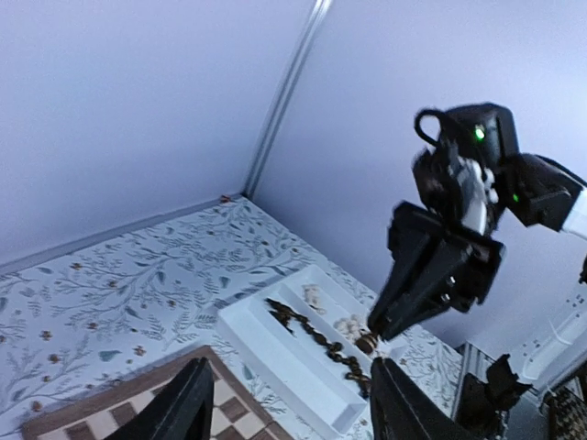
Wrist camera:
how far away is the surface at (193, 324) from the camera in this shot 45.6 cm.
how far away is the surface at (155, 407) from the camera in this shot 6.2 cm.
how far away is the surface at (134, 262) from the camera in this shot 50.8 cm.
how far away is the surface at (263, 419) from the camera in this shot 34.3 cm.
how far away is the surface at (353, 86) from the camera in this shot 68.0 cm.
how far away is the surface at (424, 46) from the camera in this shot 56.7 cm.
